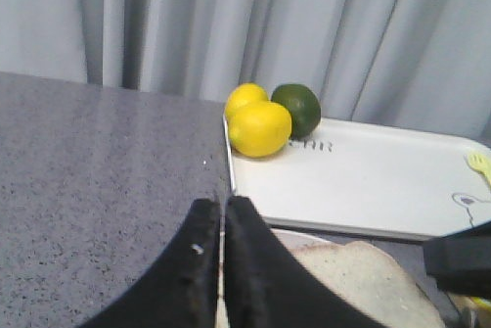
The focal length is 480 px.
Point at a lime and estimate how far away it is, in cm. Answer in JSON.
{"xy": [297, 109], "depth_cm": 59.9}
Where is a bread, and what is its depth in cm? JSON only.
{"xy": [367, 280], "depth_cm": 29.8}
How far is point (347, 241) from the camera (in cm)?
43.3
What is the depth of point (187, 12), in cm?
72.3
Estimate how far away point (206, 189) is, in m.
0.481
